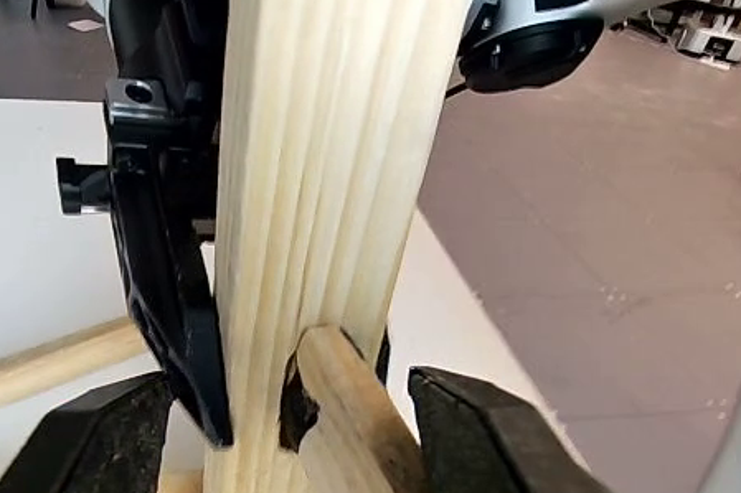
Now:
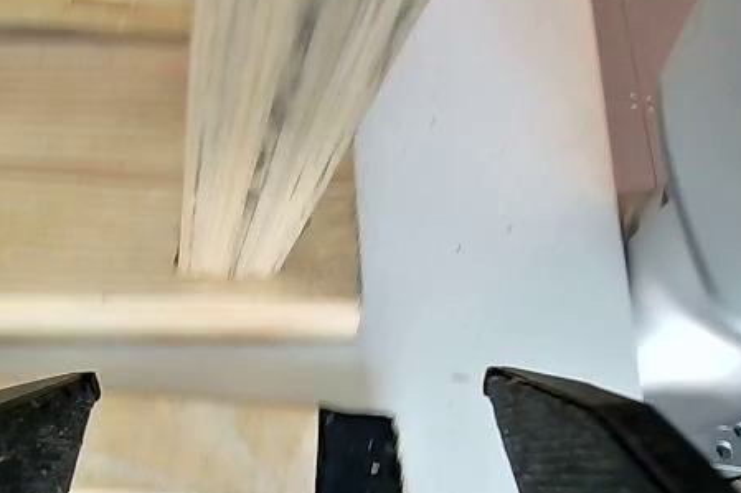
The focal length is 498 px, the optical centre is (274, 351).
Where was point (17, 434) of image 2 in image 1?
on the gripper
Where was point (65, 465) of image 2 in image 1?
on the gripper
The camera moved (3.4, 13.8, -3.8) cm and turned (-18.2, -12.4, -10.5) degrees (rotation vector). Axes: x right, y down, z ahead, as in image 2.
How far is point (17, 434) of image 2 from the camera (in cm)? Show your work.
In image 1: it moves with the camera, so can't triangulate
Estimated depth ≈ 7.4 cm
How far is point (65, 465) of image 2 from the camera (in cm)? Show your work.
In image 1: it moves with the camera, so can't triangulate
Estimated depth ≈ 8.8 cm
